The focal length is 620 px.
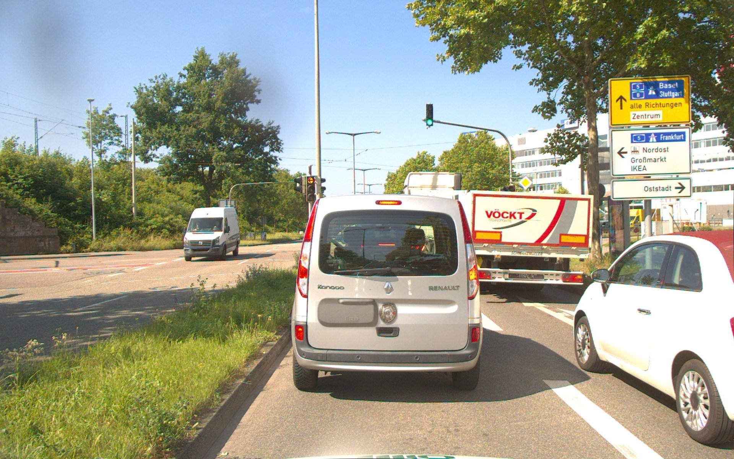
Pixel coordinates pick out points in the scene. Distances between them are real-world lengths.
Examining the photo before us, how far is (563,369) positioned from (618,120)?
10519 mm

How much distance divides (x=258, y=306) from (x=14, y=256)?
37367 mm

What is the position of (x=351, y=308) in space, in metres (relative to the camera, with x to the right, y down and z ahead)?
(-0.19, 0.70, 5.48)

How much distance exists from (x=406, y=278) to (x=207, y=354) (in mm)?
1978

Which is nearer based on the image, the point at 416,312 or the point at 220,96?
the point at 416,312

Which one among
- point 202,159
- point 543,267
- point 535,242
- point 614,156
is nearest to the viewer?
point 535,242

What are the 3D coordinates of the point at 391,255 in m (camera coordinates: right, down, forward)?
(0.18, 0.28, 6.02)

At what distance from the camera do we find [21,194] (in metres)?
42.7

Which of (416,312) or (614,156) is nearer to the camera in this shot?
(416,312)

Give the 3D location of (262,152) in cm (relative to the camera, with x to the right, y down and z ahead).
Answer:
(-1405, -895, 7873)

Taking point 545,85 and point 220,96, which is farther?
point 220,96

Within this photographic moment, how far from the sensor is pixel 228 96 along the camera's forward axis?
70419 mm

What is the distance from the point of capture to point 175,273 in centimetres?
2366

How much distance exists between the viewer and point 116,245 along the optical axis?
44.1 m

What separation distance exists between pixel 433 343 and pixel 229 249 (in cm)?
2822

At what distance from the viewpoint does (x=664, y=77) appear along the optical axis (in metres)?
15.4

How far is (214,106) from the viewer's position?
71.0m

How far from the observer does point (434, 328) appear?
17.5 ft

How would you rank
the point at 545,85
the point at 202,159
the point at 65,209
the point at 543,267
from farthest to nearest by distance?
the point at 202,159, the point at 65,209, the point at 545,85, the point at 543,267

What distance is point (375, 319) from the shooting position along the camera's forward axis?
210 inches

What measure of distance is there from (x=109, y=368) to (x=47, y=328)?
5506mm

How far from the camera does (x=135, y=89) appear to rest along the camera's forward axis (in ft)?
229

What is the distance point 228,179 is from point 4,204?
92.1 ft
